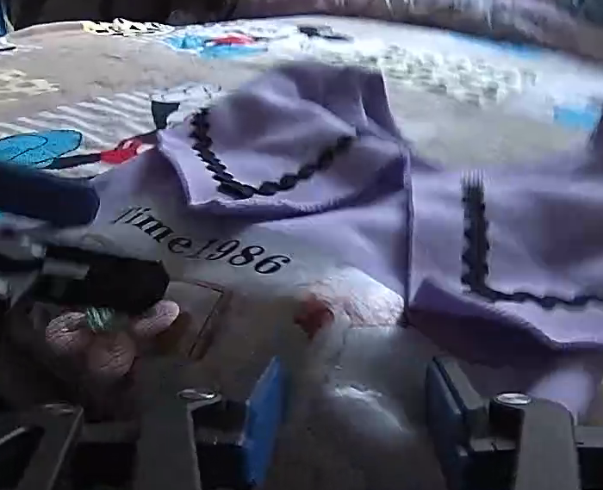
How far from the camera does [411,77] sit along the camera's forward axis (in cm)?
77.0

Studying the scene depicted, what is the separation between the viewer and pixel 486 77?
2.637 ft

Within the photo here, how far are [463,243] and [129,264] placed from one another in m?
0.111

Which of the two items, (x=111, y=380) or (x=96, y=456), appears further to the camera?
(x=111, y=380)

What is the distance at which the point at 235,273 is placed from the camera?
20.0 cm

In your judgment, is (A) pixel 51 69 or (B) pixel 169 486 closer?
(B) pixel 169 486

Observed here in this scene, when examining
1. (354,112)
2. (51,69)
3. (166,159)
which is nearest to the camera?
(166,159)

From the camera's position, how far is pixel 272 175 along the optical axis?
10.24 inches

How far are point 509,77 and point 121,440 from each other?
0.851 meters

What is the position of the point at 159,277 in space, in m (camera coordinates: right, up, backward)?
(-0.042, -0.010, -0.188)

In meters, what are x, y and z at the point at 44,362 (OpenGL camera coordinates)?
(-0.085, -0.039, -0.197)

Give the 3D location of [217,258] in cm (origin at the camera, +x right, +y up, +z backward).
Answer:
(-2.7, -0.5, -20.7)

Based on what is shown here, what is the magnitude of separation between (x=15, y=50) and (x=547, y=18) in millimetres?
980

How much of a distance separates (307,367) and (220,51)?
2.586 ft

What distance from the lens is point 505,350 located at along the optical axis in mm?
162

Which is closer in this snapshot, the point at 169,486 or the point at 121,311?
the point at 169,486

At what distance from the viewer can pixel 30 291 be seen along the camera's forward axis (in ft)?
0.519

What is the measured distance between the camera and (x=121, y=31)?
105.0 cm

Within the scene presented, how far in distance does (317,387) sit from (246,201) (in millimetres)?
105

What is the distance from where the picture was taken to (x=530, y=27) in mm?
1167

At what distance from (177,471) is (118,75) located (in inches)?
26.81

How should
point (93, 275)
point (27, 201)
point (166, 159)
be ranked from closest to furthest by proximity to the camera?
point (93, 275) → point (27, 201) → point (166, 159)

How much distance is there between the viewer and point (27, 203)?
0.216 m
